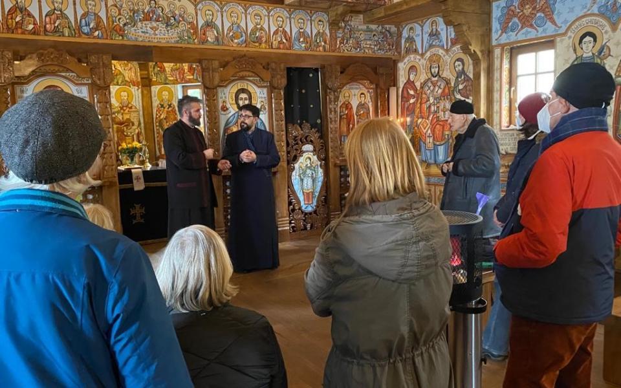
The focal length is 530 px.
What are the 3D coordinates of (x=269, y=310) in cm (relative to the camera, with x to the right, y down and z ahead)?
(-35, 99, 446)

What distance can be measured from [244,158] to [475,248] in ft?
11.7

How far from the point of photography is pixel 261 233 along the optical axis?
5.65 m

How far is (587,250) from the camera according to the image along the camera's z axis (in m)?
2.07

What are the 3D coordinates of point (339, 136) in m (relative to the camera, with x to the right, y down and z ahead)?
(0.43, -0.84, 7.66)

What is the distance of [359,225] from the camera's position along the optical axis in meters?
1.62

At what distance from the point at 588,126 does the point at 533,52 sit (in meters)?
4.66

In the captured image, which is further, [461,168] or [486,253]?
[461,168]

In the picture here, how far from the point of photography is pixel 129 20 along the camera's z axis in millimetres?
6031

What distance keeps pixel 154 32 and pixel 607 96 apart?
533 centimetres

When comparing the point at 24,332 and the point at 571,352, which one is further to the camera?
the point at 571,352

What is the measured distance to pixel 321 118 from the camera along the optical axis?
296 inches

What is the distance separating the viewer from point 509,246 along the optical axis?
7.00 ft

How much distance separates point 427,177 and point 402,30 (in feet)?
7.36

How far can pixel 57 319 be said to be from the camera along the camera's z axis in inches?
38.7

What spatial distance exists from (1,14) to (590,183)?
5724 mm

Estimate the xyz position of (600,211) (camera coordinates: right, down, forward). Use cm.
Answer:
(112, 7, 203)

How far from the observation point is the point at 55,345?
3.23ft

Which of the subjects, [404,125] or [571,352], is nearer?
[571,352]

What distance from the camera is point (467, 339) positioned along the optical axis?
241 centimetres

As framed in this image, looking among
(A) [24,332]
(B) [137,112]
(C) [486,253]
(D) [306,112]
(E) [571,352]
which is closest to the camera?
(A) [24,332]

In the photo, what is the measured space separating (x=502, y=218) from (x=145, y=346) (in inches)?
93.3

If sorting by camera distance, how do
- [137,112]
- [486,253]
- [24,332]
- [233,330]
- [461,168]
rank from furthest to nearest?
[137,112] > [461,168] > [486,253] > [233,330] > [24,332]
